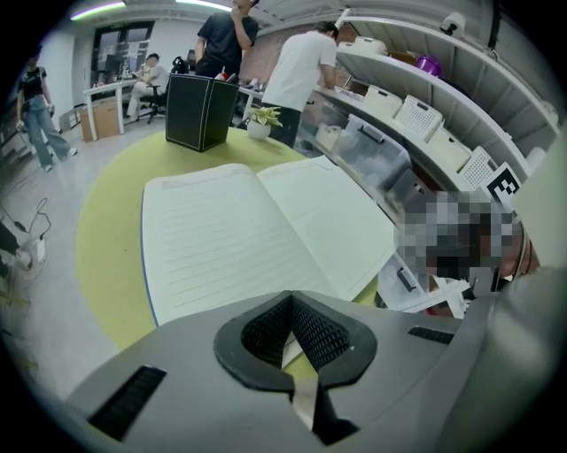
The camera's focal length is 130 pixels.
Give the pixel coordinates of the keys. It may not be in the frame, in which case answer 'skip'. skip
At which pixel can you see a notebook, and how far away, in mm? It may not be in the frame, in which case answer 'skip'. [256, 230], 131 mm
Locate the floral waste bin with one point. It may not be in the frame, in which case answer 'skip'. skip
